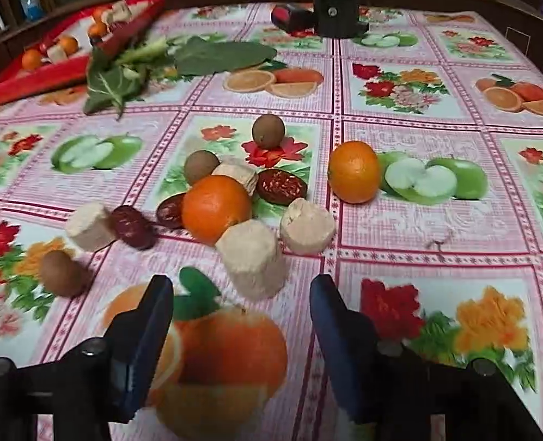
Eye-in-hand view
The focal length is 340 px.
How much depth separates pixel (199, 401) from pixel (323, 125), in centimetres? Use a full sentence. Subtracting the depth of pixel (199, 401) from that of pixel (323, 125) gives 11.6 centimetres.
For this image, determine the depth of the pale chunk at (253, 258). (Unit: centimetres) Use a full sentence. Looking through the camera, the pale chunk at (253, 258) is about 13.4 centimetres away.
Need to know how much deeper pixel (94, 253) is than pixel (287, 393). (Unit: centimetres) Use a full sentence. The depth of pixel (94, 253) minus the depth of pixel (287, 393) comes out to 4.6 centimetres.
What is the distance between the pale chunk at (253, 258) and pixel (287, 393), measured point to point, in centimetres? Use a full sentence. The Euclidean distance from the pale chunk at (253, 258) to pixel (287, 393) measures 5.7 centimetres.
Which object lies further away from the lens, pixel (450, 34) or pixel (116, 396)? Use a full sentence. Ranking pixel (450, 34) and pixel (116, 396) by depth, the farther comes out as pixel (450, 34).
